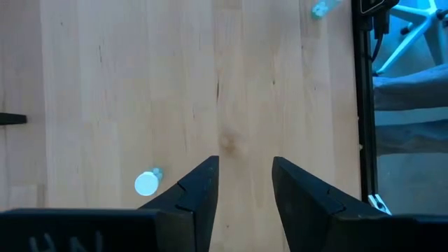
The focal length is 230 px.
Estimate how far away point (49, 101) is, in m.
0.306
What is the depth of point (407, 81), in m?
0.823
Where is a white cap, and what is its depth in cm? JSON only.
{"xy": [147, 180], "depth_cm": 26.7}
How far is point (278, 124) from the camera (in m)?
0.355
